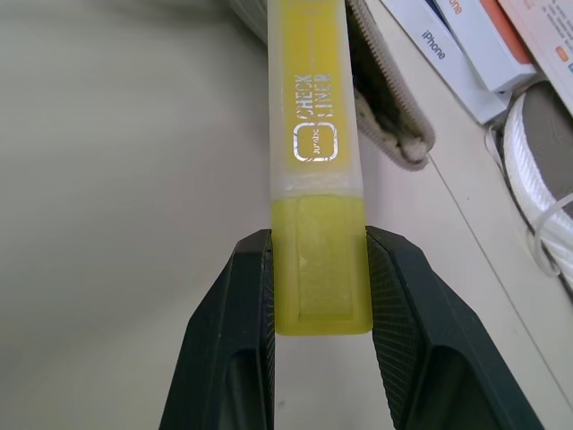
Q: How far is the point at (x=333, y=123) from where the picture was taken in cm? Tell me briefly.
A: Estimated at 9.9 cm.
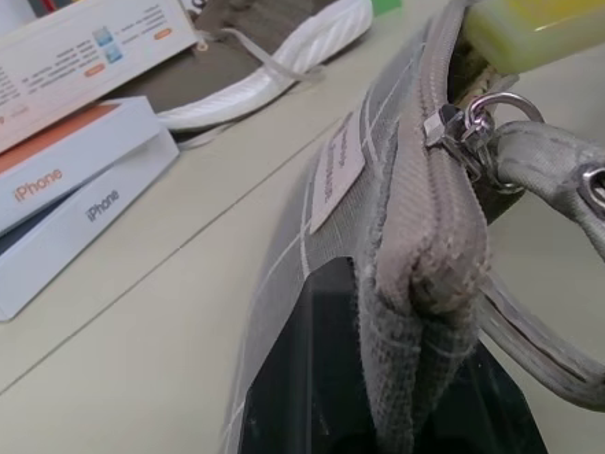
Q: How far is the point at (x=132, y=62) from where the picture was taken in cm? Tell me briefly.
A: Estimated at 38.8 cm.
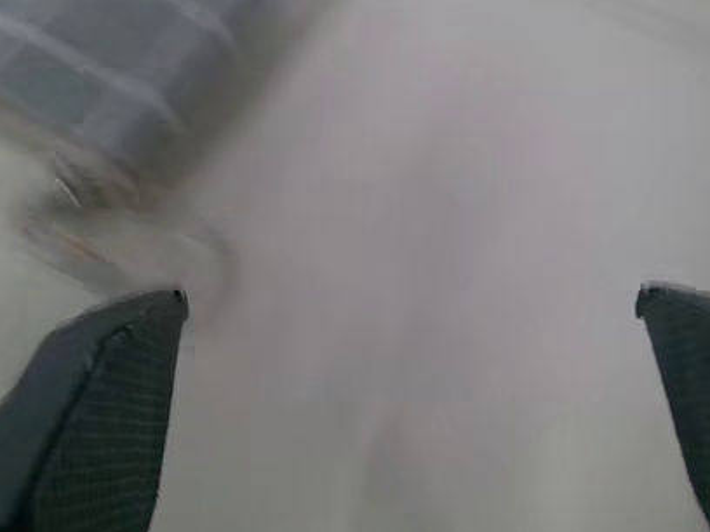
Q: How far is the point at (x=427, y=515) from where the picture was taken in cm? Tell me briefly.
A: Estimated at 14.0 cm.
